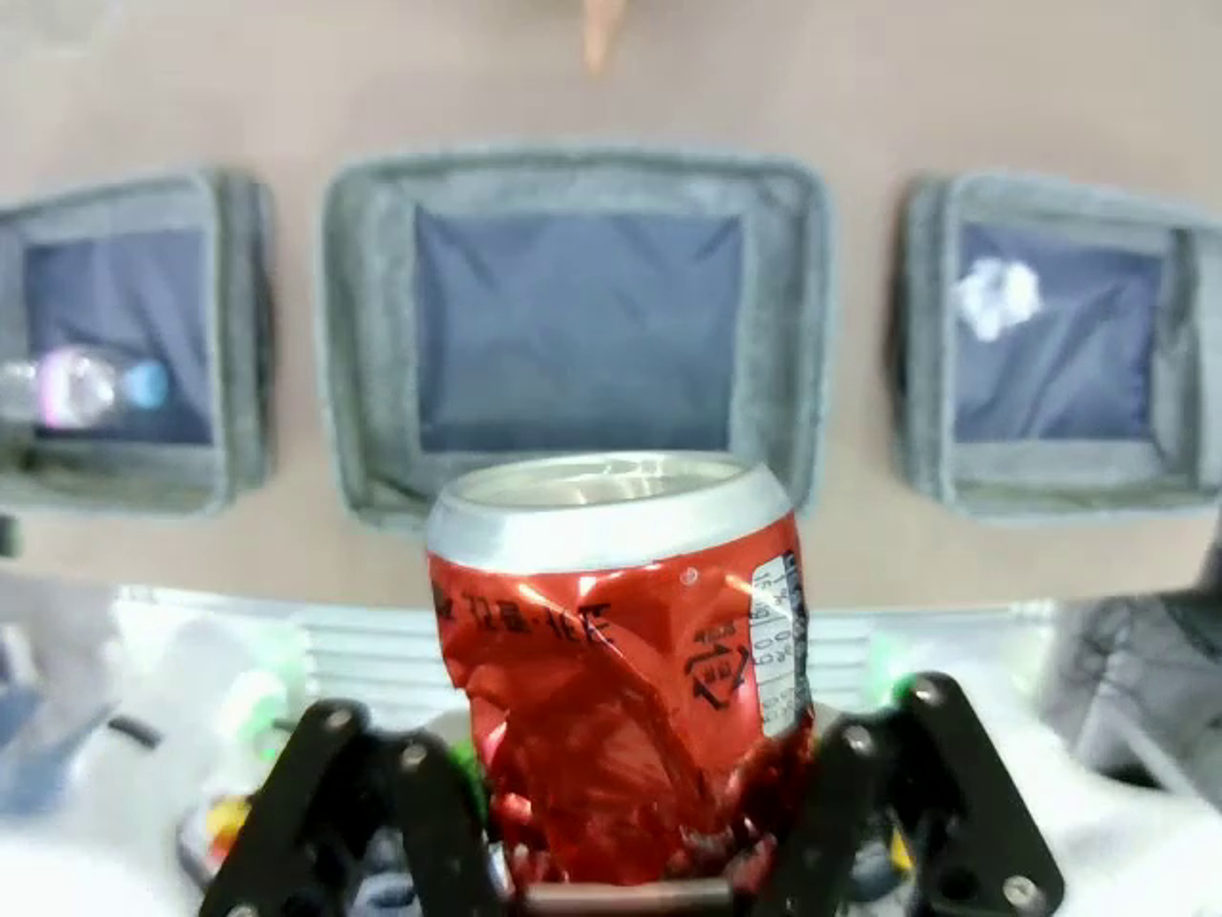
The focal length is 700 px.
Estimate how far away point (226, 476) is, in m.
0.382
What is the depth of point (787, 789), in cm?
9.4
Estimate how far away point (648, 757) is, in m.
0.085
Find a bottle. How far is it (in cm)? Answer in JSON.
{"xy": [79, 386], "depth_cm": 39.7}
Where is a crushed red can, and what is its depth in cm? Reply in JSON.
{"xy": [617, 591], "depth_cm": 8.0}
